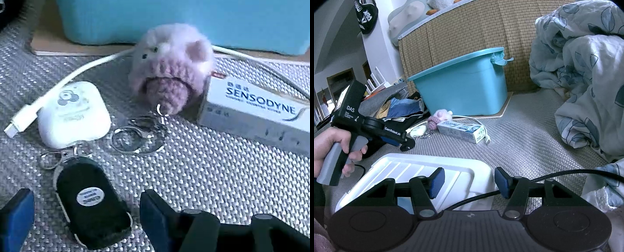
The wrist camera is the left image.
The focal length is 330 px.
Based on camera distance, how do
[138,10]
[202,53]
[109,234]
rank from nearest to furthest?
[109,234]
[202,53]
[138,10]

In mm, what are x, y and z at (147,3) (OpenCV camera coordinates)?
(-3, -85, 219)

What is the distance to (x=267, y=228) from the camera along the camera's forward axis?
88 mm

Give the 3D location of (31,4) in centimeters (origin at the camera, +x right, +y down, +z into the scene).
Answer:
(-11.8, -12.1, 29.2)

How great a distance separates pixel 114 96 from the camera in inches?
8.48

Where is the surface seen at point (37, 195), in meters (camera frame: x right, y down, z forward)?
(-0.063, 0.039, 0.170)

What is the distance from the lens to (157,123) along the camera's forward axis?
0.677 ft

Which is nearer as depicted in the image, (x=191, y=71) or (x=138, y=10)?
(x=191, y=71)

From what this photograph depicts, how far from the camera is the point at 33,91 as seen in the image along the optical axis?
0.220m

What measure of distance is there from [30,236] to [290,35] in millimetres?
241

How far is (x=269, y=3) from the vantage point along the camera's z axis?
0.221 m

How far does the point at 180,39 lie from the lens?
7.78 inches

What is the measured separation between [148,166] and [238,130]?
0.062m

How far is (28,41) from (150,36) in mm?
115

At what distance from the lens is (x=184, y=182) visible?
0.185m

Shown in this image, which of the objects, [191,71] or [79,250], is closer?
[79,250]

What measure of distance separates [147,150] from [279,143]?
86mm

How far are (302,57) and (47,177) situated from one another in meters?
0.236

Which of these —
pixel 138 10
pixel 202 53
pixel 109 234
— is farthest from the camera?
pixel 138 10

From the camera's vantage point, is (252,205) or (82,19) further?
(82,19)

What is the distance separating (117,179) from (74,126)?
1.54 inches

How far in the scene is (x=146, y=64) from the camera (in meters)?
0.197

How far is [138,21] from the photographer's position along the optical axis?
23.2 cm
